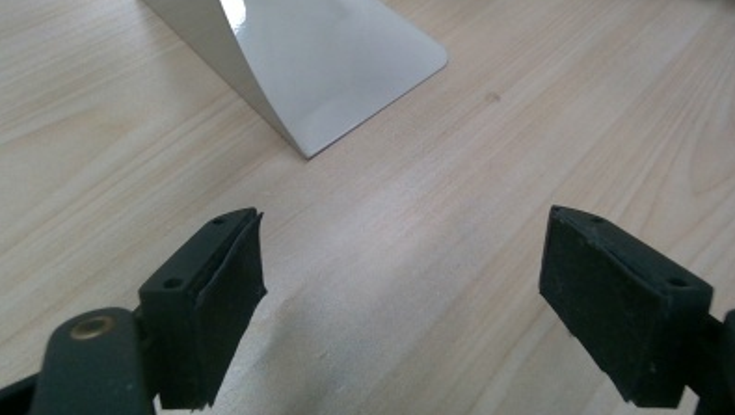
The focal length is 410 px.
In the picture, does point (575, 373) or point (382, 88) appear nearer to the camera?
point (575, 373)

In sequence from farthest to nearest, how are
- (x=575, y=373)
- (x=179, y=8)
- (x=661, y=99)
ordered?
(x=661, y=99) → (x=179, y=8) → (x=575, y=373)

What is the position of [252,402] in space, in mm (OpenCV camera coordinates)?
(-32, 55, 112)

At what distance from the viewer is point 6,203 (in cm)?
13.7

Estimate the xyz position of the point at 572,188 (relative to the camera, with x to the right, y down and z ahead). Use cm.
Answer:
(7.6, -0.7, 15.0)

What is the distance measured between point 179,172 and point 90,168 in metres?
0.033

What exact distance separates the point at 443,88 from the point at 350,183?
6.2 centimetres

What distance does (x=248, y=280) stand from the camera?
89 mm

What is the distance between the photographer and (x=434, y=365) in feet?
0.390

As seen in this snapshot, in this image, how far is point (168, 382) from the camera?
0.218 feet

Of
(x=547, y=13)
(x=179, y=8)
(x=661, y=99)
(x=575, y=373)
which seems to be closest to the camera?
(x=575, y=373)

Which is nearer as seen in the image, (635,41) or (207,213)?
(207,213)

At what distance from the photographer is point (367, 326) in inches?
4.86

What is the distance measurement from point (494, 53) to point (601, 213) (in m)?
0.086

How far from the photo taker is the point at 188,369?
66mm

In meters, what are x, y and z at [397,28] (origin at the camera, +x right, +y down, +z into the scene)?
(0.014, -0.083, 0.188)

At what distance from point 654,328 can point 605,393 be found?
6.9 centimetres

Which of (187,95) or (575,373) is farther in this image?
(187,95)

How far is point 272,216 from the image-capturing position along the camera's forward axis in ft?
0.458

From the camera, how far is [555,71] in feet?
0.590

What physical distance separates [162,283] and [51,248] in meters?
0.096

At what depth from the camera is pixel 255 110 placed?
161 millimetres

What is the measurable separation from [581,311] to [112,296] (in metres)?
0.130
